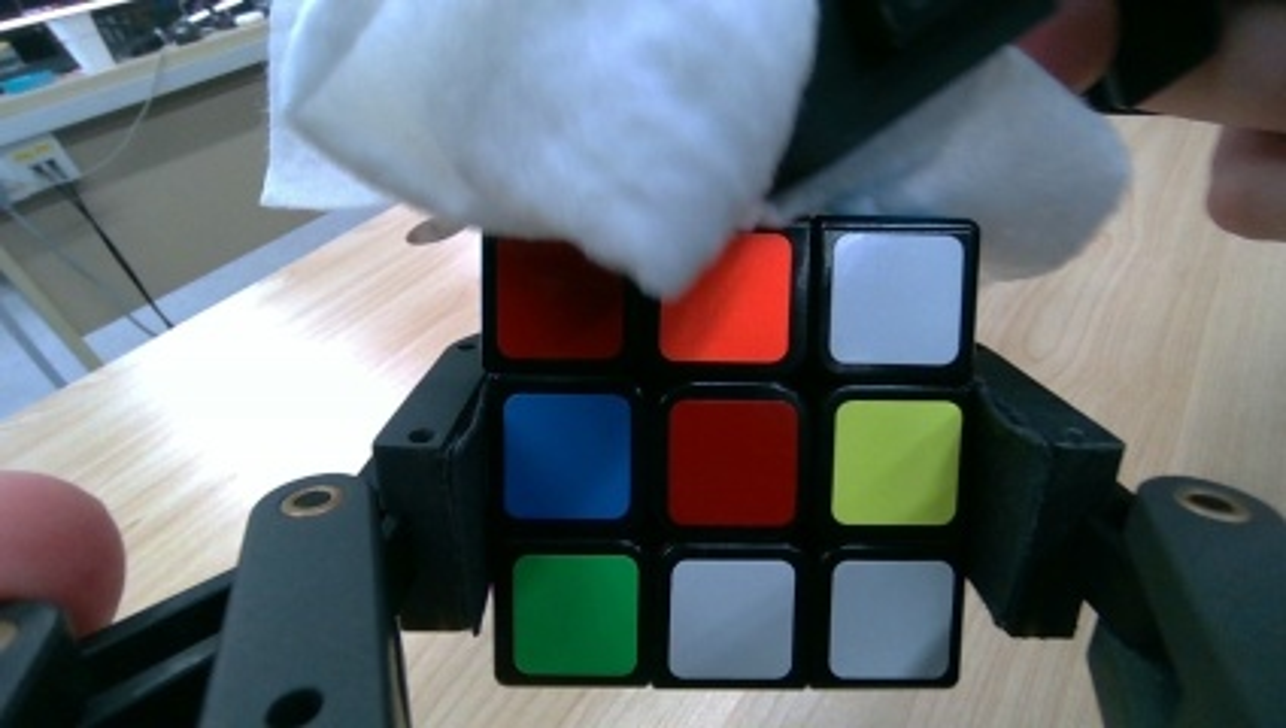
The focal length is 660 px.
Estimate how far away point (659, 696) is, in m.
0.178
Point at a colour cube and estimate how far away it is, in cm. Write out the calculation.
Pixel: (729, 426)
Edge pixels: (492, 453), (959, 453)
Apparent size = 959 − 492 = 467 px
Real size ≈ 5.8 cm
Depth = focal length × real size / apparent size = 660 × 5.8 / 467 = 8.2 cm
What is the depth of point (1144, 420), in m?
0.216
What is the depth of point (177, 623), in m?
0.066
